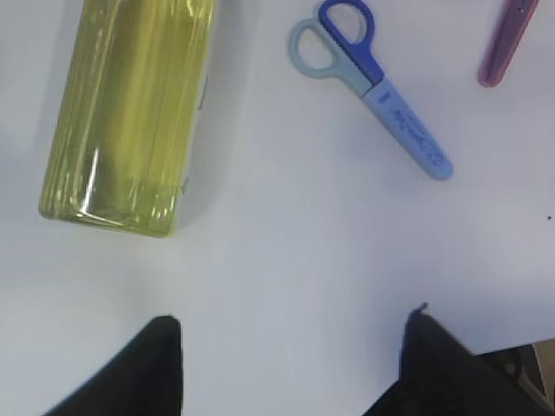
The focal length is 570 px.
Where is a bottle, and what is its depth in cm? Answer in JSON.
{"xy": [137, 87], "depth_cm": 25.7}
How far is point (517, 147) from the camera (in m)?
0.339
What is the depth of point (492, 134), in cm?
33.7
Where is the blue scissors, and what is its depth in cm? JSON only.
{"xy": [370, 83], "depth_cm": 32.4}
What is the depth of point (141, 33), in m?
0.260
